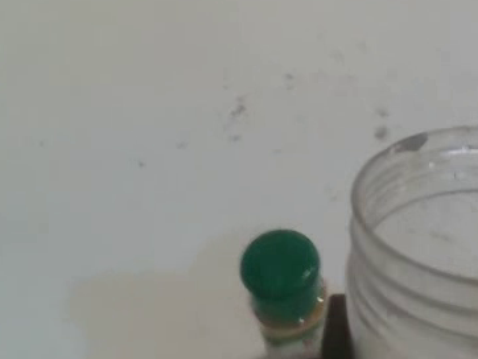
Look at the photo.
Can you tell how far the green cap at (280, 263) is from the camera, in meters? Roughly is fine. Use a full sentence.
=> Seen from the camera, the green cap at (280, 263) lies at a depth of 0.35 m.
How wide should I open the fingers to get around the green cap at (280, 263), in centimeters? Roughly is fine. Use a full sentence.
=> The true width of the green cap at (280, 263) is 3 cm.
